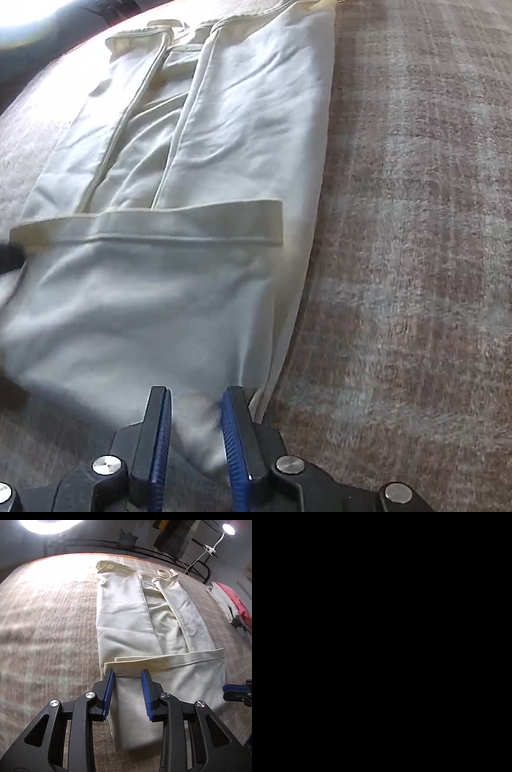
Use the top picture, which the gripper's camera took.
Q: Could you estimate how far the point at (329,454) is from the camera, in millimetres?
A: The depth is 99 millimetres.
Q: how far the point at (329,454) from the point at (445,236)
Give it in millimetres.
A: Just about 87 millimetres.
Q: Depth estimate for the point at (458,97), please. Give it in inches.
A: Around 6.1 inches.
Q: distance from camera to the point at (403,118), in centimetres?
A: 15.7 centimetres or so.
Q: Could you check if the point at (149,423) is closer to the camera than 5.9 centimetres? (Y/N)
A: N
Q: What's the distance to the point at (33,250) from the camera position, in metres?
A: Roughly 0.188 metres from the viewpoint.
